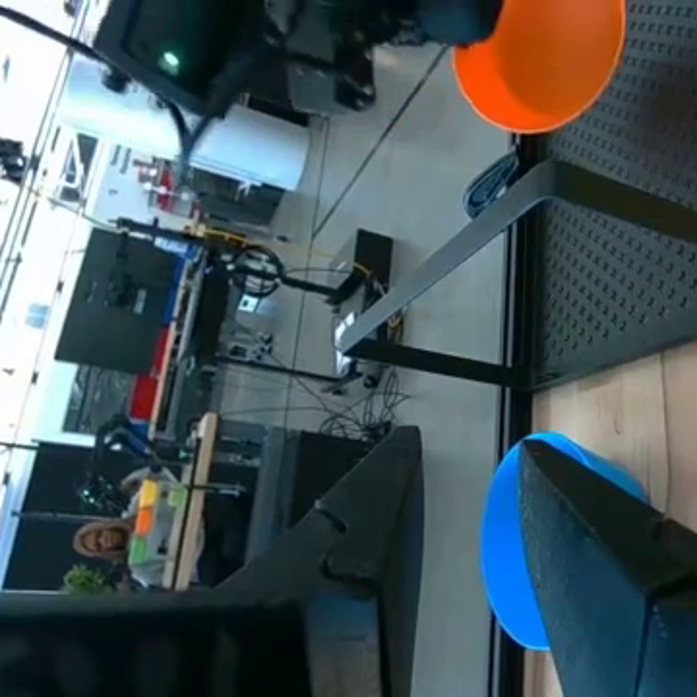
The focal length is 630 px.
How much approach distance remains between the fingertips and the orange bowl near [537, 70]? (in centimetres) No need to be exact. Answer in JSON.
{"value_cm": 38}
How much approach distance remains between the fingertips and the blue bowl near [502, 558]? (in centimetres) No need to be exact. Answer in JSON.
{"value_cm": 24}
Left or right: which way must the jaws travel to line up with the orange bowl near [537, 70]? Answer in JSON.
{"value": "right"}
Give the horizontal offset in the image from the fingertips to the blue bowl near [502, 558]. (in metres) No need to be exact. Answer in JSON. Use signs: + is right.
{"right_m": 0.04}
